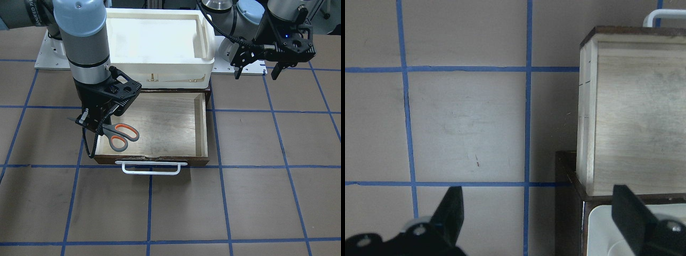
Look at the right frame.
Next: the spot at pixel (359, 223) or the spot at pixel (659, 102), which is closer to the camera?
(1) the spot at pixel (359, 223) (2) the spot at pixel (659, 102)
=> (2) the spot at pixel (659, 102)
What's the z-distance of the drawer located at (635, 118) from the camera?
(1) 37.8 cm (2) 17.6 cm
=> (1) 37.8 cm
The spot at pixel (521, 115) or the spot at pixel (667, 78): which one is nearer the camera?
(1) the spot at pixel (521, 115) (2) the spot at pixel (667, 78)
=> (2) the spot at pixel (667, 78)
